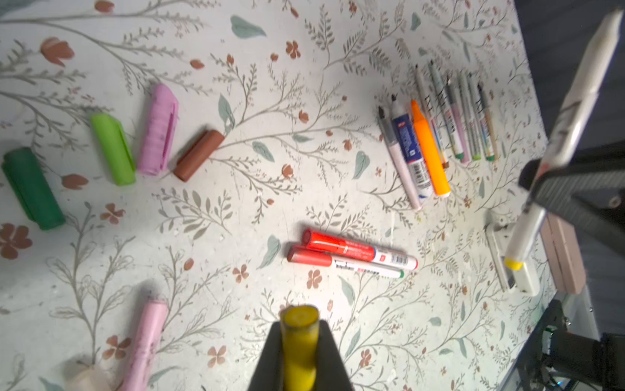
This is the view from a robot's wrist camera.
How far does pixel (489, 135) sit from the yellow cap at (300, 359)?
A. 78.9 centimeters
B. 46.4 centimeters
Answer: B
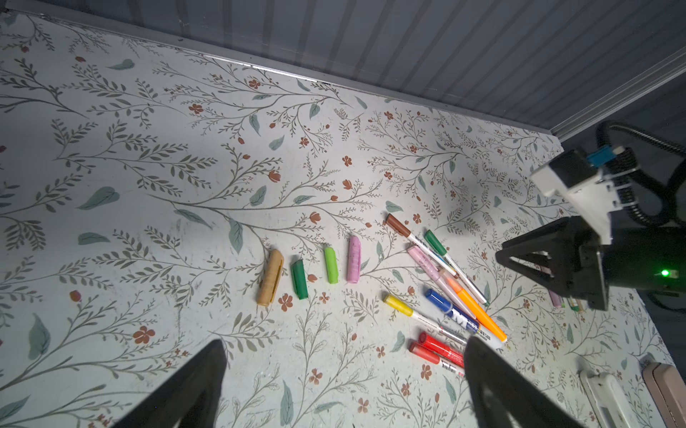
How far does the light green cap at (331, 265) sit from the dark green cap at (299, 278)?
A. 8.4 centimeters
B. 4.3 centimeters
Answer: B
